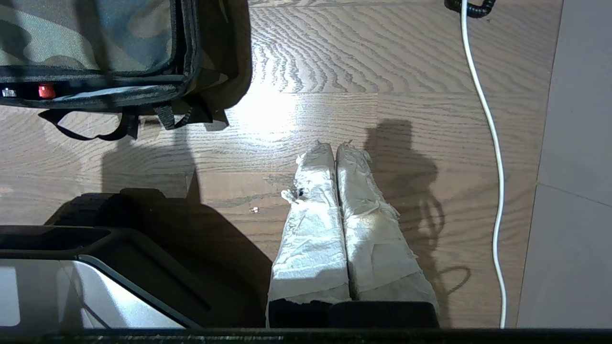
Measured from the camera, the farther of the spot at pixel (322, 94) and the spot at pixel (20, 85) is the spot at pixel (322, 94).
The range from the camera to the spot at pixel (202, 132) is 20 inches.
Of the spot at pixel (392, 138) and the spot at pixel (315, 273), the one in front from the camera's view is the spot at pixel (315, 273).
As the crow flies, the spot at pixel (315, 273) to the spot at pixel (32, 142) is 26 inches.
